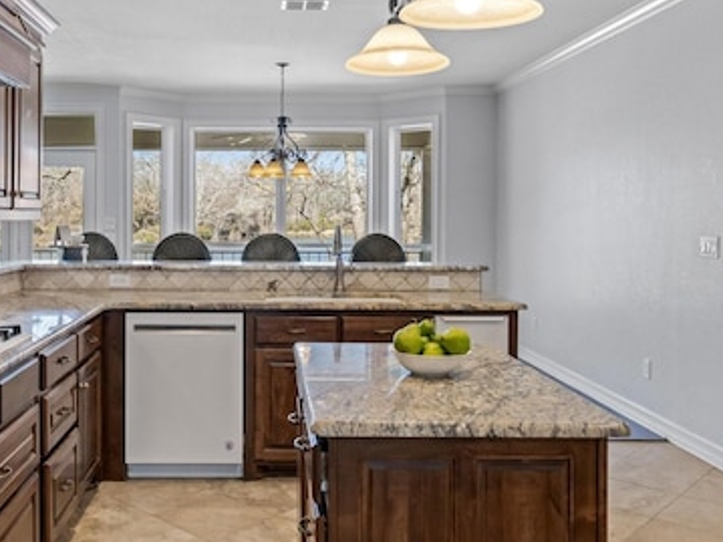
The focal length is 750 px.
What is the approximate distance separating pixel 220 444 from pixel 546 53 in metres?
4.27

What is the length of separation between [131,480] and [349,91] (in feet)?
17.4

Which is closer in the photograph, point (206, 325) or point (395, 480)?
point (395, 480)

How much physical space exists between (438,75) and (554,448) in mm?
5840

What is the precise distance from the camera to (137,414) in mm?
3746

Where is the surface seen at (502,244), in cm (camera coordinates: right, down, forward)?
(139, -28, 784)

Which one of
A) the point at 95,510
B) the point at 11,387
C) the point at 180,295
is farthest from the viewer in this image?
the point at 180,295

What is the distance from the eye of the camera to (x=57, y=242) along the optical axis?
456 cm

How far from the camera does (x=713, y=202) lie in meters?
4.34

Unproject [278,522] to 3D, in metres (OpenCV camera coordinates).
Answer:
(-0.37, 1.10, 3.39)

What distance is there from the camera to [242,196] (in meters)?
8.43

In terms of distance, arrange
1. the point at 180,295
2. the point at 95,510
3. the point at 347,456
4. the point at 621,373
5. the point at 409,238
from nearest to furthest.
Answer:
1. the point at 347,456
2. the point at 95,510
3. the point at 180,295
4. the point at 621,373
5. the point at 409,238

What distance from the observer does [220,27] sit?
5.20m

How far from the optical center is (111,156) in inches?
292

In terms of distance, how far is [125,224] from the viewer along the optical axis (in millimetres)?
7534

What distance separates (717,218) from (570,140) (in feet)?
6.53

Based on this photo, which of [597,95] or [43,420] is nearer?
[43,420]

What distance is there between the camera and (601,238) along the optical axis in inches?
224

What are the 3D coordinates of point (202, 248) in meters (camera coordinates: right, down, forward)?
(-1.13, -0.16, 5.26)

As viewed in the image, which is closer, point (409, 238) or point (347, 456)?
point (347, 456)

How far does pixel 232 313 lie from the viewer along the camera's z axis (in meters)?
3.77

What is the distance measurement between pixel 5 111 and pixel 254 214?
546 centimetres

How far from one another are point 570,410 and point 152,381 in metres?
2.40
